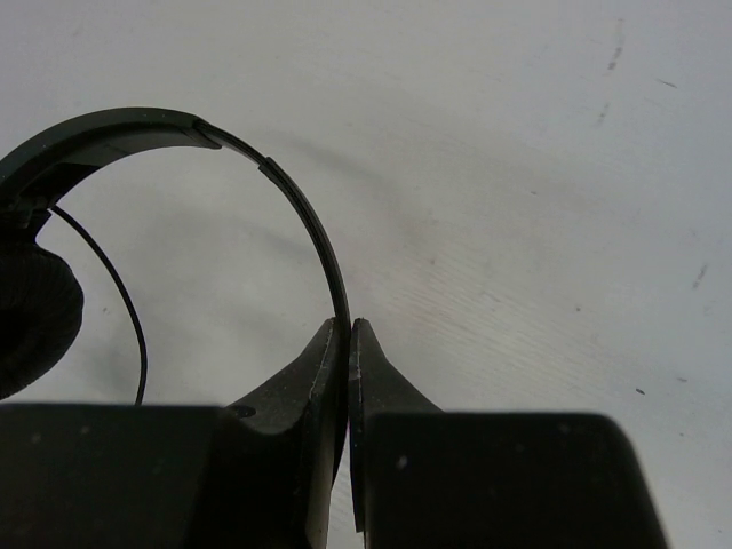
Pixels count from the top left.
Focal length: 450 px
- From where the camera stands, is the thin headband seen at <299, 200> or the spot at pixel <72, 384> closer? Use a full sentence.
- Comparing the thin headband seen at <299, 200> with the spot at pixel <72, 384>, the nearer to the camera is the thin headband seen at <299, 200>.
